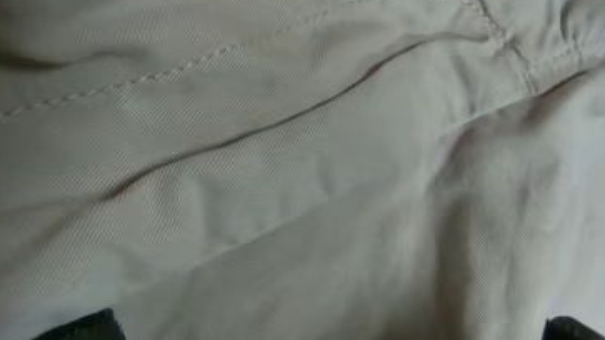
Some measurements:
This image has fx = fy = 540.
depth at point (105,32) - 3.5 in
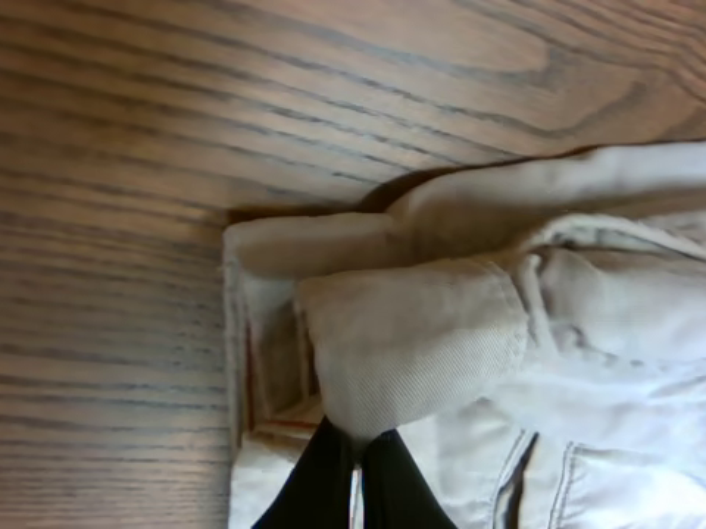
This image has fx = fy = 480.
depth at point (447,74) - 5.7 in
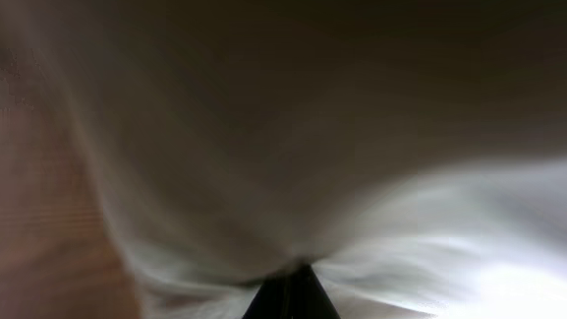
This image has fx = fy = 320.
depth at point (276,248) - 4.7 in
